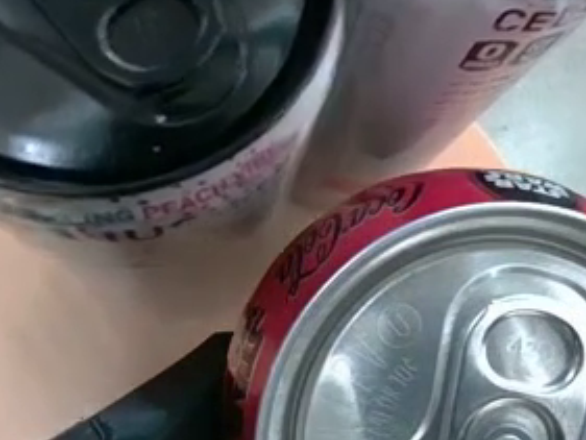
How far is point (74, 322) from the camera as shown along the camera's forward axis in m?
0.219

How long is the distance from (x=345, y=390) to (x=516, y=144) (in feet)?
4.427

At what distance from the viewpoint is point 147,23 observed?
0.076m

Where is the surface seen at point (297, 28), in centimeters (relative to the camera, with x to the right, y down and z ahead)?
(0.1, -2.1, 7.7)

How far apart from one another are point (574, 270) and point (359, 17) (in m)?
0.052

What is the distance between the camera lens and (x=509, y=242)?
73 mm

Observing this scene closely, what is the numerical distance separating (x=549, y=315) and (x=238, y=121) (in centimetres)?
4.0

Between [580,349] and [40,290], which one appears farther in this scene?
[40,290]

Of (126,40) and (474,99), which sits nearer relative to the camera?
(126,40)

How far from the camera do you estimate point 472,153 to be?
24.3cm

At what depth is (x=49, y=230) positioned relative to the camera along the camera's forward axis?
3.18 inches

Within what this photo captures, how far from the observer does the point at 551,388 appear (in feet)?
0.231

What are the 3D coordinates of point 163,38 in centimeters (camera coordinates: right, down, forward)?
(-1.3, -1.9, 7.5)

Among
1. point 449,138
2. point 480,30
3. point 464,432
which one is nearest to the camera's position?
point 464,432

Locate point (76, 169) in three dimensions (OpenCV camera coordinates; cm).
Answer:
(-2.1, -0.5, 7.4)

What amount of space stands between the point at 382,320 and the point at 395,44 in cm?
5.0

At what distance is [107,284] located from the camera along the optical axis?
22.2cm

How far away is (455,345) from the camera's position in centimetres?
7.2

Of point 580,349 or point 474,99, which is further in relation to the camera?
point 474,99

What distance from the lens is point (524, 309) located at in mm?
71

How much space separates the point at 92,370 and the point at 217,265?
0.159 ft

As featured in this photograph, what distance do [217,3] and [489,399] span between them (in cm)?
5.2

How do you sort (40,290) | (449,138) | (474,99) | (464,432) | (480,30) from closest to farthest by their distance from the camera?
1. (464,432)
2. (480,30)
3. (474,99)
4. (449,138)
5. (40,290)
